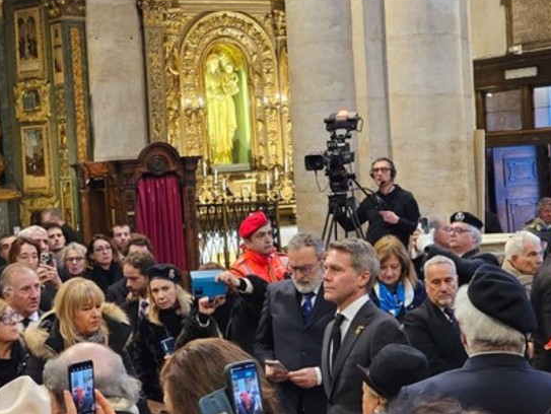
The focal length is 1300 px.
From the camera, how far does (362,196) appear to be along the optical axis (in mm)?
13094

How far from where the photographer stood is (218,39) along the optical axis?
21.3 meters

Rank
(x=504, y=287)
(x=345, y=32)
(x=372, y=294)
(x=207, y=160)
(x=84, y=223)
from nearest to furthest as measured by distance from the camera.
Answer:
(x=504, y=287)
(x=372, y=294)
(x=345, y=32)
(x=84, y=223)
(x=207, y=160)

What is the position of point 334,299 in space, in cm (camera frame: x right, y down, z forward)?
(26, 41, 573)

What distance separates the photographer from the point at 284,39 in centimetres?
2161

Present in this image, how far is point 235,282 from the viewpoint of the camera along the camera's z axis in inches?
281

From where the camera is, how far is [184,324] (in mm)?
7358

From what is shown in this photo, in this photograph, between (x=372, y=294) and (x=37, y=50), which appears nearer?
(x=372, y=294)

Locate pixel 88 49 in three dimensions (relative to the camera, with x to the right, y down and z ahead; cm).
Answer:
(-254, -215, 1772)

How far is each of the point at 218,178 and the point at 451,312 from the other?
48.3 feet

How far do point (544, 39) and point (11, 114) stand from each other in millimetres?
8274

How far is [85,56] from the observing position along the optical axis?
58.6 ft

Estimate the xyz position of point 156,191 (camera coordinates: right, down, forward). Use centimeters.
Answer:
(-138, -18, 1515)

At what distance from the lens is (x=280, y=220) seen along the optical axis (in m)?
20.8

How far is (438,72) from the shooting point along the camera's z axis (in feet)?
41.0

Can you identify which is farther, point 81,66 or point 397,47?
point 81,66

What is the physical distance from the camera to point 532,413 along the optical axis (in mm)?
3912

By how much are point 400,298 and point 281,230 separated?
12.5 meters

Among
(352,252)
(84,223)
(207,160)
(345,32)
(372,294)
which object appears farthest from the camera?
(207,160)

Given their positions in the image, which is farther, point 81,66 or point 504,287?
point 81,66

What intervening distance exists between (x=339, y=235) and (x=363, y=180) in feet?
2.03

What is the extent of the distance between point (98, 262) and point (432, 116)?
3.64 meters

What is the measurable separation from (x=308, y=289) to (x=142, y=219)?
27.4 feet
